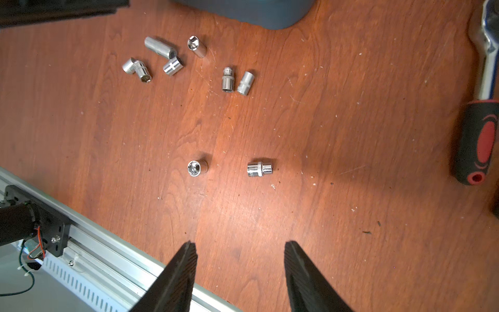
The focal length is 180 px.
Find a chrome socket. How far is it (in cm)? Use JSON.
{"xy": [258, 168], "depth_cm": 20.0}
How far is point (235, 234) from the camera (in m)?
0.227
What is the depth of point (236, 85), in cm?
22.2
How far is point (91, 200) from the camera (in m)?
0.304
